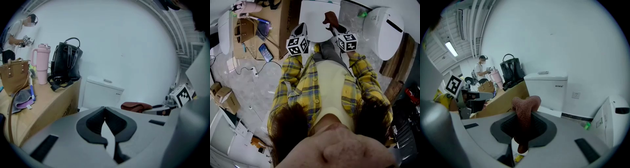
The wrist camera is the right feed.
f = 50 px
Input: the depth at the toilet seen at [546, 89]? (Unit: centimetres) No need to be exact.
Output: 36 centimetres or so.
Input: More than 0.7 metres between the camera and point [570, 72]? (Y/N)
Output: N
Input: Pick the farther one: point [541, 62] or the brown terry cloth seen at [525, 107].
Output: The more distant is point [541, 62].
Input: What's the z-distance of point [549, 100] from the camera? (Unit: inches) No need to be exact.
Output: I'd estimate 15 inches.
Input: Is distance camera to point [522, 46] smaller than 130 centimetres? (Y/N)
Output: Y
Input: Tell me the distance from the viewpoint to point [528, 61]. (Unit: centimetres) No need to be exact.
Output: Estimated at 59 centimetres.
